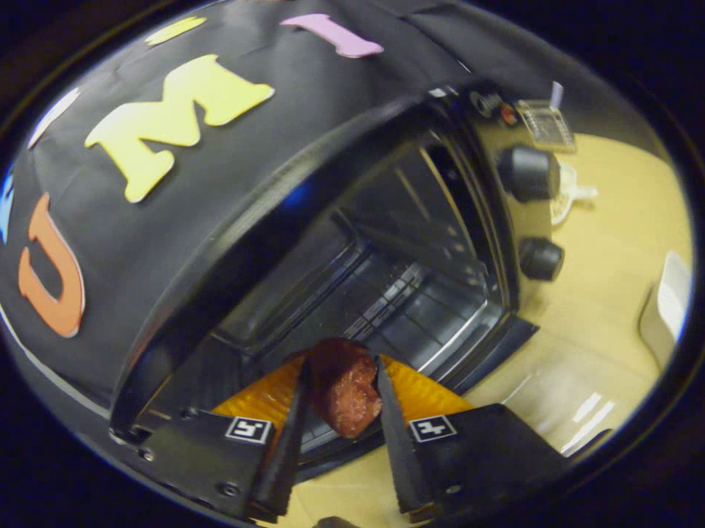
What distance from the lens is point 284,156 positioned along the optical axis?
388mm

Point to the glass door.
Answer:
(492, 345)

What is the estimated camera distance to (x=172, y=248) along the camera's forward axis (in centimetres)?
33.4

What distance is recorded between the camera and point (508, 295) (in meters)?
0.134

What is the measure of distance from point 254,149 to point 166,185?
18.5 cm

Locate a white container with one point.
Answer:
(668, 307)

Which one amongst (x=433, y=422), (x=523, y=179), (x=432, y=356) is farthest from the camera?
(x=432, y=356)

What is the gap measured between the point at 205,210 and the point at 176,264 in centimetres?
12.7

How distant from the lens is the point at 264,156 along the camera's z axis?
373 millimetres

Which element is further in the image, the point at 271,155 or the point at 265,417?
the point at 271,155

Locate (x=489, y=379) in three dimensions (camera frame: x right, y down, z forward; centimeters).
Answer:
(11.2, 10.6, 14.4)

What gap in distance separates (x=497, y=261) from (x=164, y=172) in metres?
0.501

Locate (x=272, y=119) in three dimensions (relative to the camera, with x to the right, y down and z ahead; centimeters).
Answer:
(-15.3, -32.4, 35.6)

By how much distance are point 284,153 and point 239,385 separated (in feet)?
1.426

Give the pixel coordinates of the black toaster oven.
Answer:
[279,219]

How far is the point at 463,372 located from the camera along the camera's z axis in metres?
0.137

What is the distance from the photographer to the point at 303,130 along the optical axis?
0.387 m

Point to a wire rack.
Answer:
(396,293)

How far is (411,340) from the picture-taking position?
0.582 feet

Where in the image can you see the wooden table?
(602, 293)

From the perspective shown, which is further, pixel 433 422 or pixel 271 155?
pixel 271 155

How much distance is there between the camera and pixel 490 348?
0.138 metres
